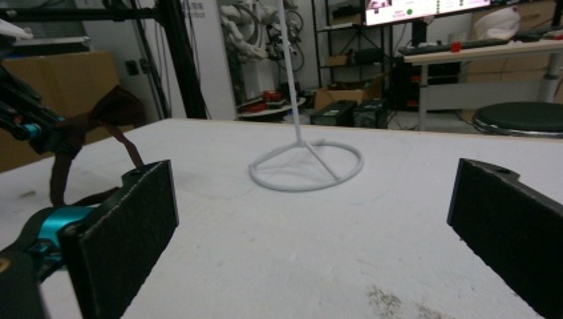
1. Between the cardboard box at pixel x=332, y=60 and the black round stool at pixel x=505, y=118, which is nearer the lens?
the black round stool
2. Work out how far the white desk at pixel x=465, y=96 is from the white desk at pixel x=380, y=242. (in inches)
71.3in
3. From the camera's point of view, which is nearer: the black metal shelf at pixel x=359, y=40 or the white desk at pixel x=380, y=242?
the white desk
